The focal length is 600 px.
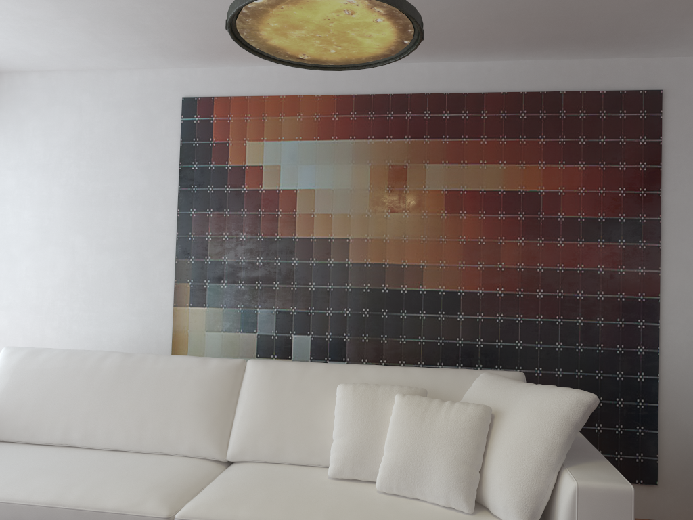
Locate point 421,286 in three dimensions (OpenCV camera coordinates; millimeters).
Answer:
(427, 149, 3429)

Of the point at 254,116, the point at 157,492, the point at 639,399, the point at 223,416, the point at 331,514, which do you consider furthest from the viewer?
the point at 254,116

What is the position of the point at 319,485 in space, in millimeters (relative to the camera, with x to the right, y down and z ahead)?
(-105, 887, 2359)

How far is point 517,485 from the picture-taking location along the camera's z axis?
2039 mm

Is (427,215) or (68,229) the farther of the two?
(68,229)

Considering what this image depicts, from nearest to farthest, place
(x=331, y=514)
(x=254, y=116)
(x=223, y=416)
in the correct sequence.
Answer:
(x=331, y=514) < (x=223, y=416) < (x=254, y=116)

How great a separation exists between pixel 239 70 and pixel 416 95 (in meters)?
1.09

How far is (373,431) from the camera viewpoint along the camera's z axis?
2421 millimetres

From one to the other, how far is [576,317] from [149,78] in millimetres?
2916

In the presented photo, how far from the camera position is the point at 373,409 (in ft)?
8.11

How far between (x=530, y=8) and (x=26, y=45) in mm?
2752

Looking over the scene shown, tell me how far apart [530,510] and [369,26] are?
1.61 metres

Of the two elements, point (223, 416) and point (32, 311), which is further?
point (32, 311)

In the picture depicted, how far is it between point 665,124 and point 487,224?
3.60ft

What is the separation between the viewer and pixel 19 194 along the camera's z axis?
12.6 feet

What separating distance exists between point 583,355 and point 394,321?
1.05 m

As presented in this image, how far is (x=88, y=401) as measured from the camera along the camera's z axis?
280 cm

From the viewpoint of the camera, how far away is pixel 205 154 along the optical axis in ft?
12.0

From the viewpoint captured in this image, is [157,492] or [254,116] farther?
[254,116]

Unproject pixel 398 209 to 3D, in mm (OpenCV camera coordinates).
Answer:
(303, -291, 3467)

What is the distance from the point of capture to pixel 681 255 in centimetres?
324

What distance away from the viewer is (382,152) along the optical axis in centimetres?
349

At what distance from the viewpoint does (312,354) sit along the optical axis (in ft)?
11.5
